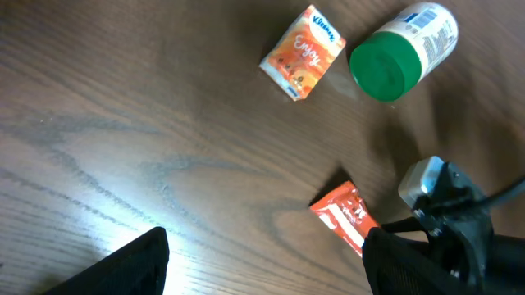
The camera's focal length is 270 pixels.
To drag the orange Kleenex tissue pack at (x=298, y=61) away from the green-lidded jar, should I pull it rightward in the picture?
no

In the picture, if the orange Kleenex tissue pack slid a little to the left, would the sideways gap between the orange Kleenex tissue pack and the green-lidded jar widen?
yes

